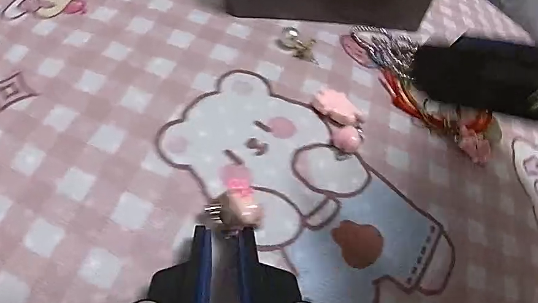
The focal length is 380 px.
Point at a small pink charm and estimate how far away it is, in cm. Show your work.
Location: (331, 104)
Endpoints: (316, 95), (362, 121)
Span in the image = √((362 - 316)² + (121 - 95)²) = 53 px
Physical span ≈ 2.5 cm
Depth = focal length · physical span / span in the image = 380 · 2.5 / 53 = 17.9 cm
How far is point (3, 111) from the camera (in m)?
0.147
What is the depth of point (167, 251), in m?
0.125
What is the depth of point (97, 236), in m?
0.123
